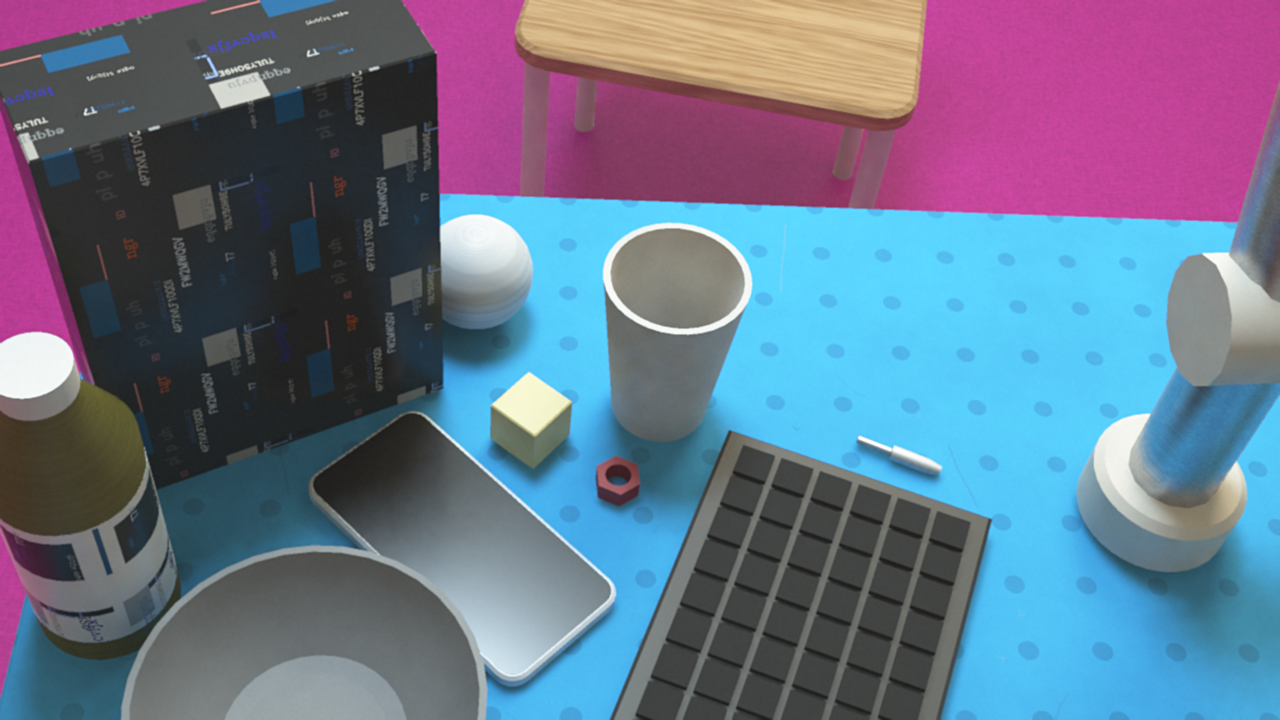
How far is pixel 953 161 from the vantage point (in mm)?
2288

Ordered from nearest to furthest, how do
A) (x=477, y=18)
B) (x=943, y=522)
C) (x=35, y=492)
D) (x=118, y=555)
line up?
1. (x=35, y=492)
2. (x=118, y=555)
3. (x=943, y=522)
4. (x=477, y=18)

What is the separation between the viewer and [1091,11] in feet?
8.35

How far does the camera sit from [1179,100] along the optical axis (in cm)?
242.0

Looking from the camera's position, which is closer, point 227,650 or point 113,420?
point 113,420

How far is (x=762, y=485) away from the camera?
72.8 centimetres

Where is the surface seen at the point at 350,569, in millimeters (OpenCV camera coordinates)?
(-122, 88, 659)

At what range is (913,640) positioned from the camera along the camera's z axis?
68.0 cm

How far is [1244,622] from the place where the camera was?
0.72 meters

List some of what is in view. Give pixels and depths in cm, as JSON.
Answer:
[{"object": "plug", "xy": [903, 457], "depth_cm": 75.5}, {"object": "box", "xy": [239, 216], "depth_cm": 61.5}]

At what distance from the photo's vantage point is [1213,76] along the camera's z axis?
246.4 cm

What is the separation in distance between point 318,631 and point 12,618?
1180 millimetres

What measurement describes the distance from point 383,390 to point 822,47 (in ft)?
3.53

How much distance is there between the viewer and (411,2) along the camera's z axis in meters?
2.41

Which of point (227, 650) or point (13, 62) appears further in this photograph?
point (227, 650)

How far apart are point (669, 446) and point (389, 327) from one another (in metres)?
0.15

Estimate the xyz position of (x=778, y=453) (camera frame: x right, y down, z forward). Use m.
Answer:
(0.066, 0.044, 0.741)

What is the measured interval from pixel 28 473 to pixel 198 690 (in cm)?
12.6
